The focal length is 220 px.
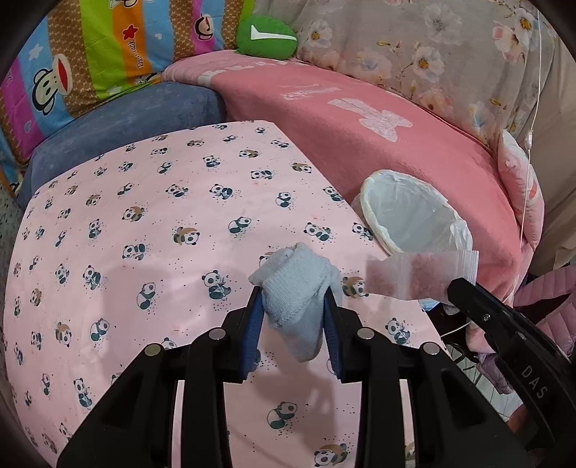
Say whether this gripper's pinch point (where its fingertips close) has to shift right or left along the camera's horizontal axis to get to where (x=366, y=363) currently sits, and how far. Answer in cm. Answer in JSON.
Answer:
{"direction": "right", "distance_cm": 2.6}

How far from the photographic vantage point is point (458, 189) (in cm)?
39.7

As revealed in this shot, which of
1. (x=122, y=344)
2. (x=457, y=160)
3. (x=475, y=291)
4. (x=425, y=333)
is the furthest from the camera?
(x=457, y=160)

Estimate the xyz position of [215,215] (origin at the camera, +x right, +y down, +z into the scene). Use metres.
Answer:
(-0.103, -0.028, 0.282)

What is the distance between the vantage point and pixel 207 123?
67.1 cm

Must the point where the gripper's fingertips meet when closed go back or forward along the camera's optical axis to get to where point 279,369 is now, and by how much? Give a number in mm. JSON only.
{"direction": "forward", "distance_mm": 53}

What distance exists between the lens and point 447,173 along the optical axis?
16.87 inches

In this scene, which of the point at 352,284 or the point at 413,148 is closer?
the point at 352,284

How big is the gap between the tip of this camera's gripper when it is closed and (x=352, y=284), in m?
0.144

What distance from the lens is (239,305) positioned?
216 mm

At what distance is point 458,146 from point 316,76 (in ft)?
1.973

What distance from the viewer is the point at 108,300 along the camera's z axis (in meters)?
0.181

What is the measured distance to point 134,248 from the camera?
22.7 cm

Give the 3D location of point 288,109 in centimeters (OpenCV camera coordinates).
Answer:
(-1.2, -32.3, 50.4)

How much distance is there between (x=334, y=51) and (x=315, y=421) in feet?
4.361

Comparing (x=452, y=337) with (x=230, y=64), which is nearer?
(x=452, y=337)

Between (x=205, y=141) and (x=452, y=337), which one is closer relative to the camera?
(x=205, y=141)

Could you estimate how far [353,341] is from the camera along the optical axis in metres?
0.074

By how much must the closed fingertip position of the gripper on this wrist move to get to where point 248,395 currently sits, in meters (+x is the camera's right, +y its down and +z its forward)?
(-0.041, 0.112, 0.032)

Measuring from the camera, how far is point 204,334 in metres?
0.076

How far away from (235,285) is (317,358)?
115mm

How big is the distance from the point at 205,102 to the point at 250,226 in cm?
60.0

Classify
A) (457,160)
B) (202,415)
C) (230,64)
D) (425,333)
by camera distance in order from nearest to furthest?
(202,415)
(425,333)
(457,160)
(230,64)

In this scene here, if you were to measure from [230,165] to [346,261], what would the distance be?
24.2cm

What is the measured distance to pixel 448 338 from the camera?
0.504 meters

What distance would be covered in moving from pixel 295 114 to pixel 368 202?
32.7 centimetres

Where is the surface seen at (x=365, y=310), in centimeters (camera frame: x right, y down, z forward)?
(8.3, 8.6, 23.5)
